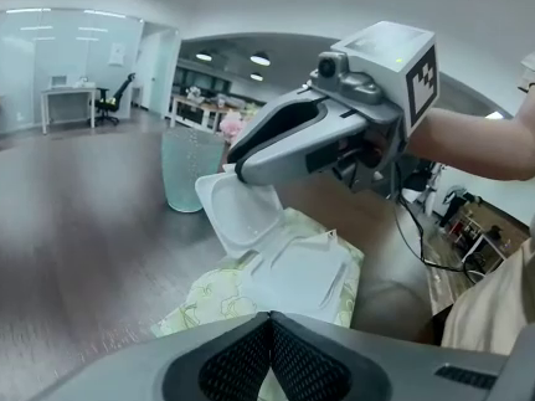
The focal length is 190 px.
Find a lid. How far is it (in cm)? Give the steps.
Location: (241, 212)
Opposite edges: (226, 173), (260, 241)
Size in pixels = √((260 − 226)² + (241 − 173)²) = 76 px
Real size ≈ 5.8 cm
Depth = focal length × real size / size in pixels = 190 × 5.8 / 76 = 14.5 cm
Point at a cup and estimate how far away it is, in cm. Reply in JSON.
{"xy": [191, 153], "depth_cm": 19.7}
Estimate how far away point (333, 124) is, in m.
0.123
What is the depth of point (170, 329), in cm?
10.0
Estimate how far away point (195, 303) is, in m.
0.105
